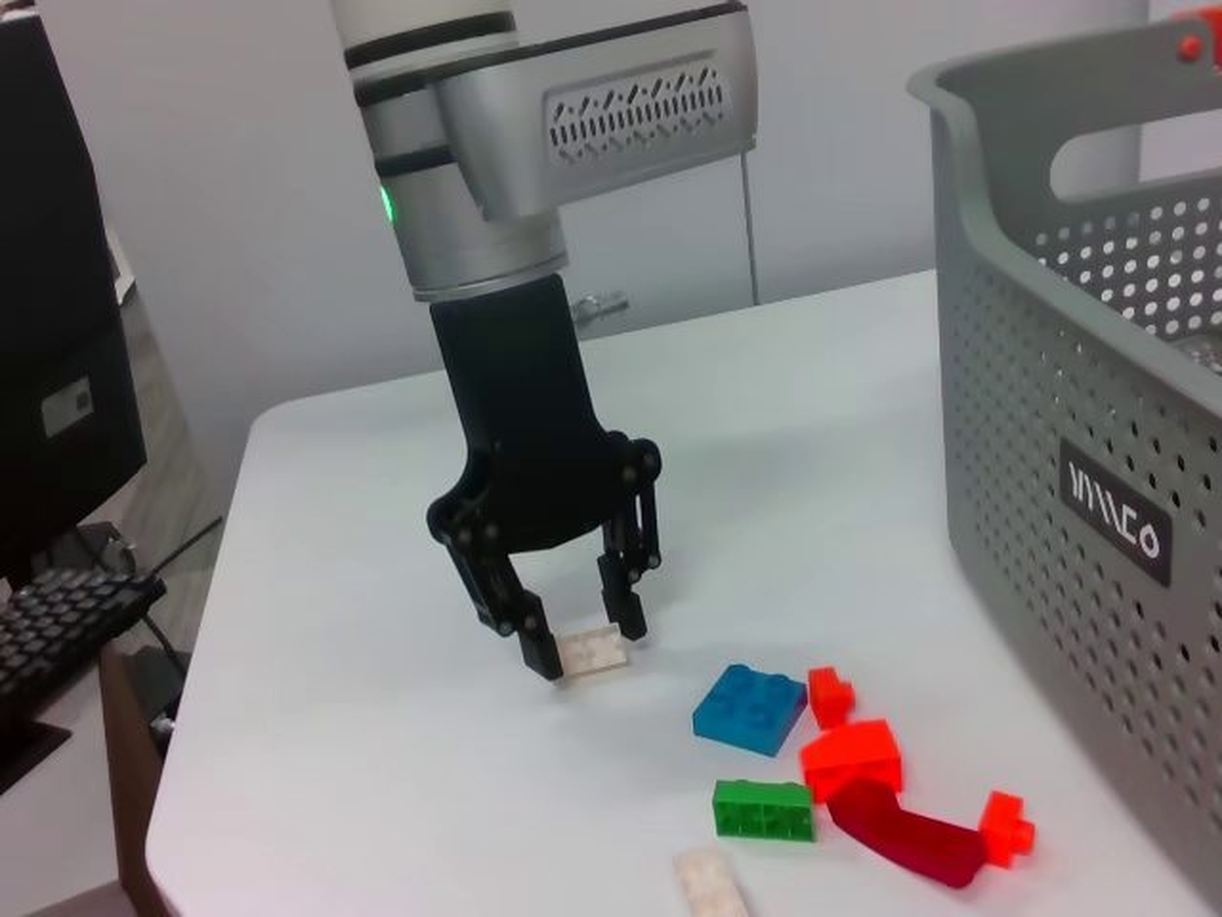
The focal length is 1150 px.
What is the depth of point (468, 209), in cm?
34.9
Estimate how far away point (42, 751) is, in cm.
79.4
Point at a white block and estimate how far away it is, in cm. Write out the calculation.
Pixel: (590, 652)
Edges: (562, 659), (628, 642)
Size in the image = √((628 − 562)² + (659 − 642)²) = 68 px
Actual size ≈ 2.7 cm
Distance from the camera = focal length × actual size / size in the image = 1150 × 2.7 / 68 = 45.7 cm
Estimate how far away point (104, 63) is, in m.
0.679
